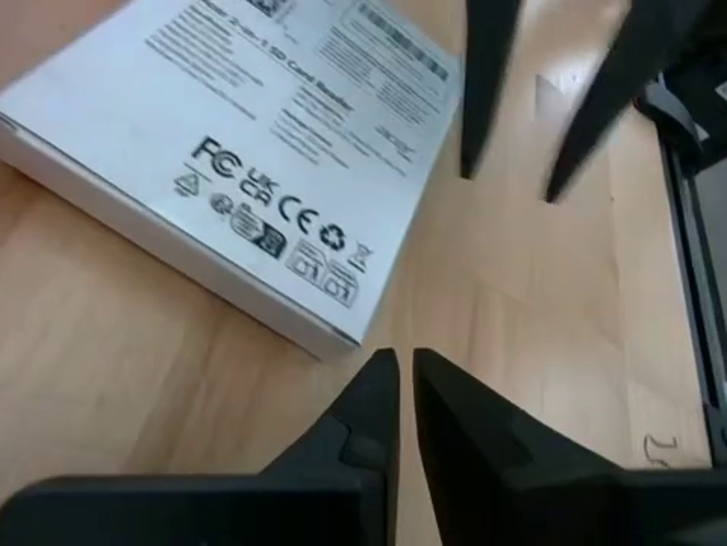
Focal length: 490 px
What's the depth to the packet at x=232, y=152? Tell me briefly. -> 110 millimeters or so.
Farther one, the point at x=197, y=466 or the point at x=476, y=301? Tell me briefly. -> I'd go with the point at x=476, y=301.
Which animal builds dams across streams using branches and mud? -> The beaver
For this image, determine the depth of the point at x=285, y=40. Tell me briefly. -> It's about 134 millimeters away.
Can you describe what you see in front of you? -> A white card reader box with printed text and certification symbols lies on a light wooden surface, with dark gripper fingers in view.
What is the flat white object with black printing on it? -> It is a white product box, labelled as holding an SD card reader.
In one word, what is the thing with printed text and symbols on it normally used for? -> Packaging
